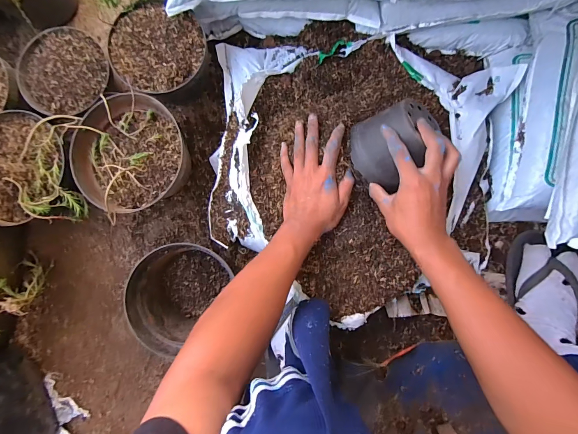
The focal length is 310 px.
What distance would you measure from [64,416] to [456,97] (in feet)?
2.939

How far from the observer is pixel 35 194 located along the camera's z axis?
0.458 meters

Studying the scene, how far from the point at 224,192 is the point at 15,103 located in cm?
36.3

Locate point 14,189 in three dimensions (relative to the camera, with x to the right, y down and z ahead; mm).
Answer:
(-428, -43, 457)

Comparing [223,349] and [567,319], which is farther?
[567,319]

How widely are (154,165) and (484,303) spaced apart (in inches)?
18.99

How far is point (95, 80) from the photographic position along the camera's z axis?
479mm

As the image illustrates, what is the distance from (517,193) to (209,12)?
0.576 metres

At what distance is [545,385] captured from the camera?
0.316 m

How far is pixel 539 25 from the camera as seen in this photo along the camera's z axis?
1.620 feet

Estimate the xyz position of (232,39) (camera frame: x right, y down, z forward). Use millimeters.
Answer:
(-112, -348, 583)

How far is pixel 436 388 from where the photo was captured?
23.50 inches

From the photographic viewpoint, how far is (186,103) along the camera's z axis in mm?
584

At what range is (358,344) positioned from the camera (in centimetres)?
59.4

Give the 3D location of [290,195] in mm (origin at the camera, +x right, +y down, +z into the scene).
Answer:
(1, -34, 481)

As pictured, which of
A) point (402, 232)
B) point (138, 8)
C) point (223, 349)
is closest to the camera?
point (223, 349)

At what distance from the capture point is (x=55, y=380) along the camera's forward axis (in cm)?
56.7

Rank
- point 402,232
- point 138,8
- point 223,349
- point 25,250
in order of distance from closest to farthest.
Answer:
point 223,349, point 402,232, point 138,8, point 25,250

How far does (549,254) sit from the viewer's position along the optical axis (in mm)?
548

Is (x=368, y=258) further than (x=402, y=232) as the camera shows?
Yes

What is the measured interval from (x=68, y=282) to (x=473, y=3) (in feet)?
2.760

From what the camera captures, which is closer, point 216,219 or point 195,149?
point 216,219

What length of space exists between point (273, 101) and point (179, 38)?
0.180 m
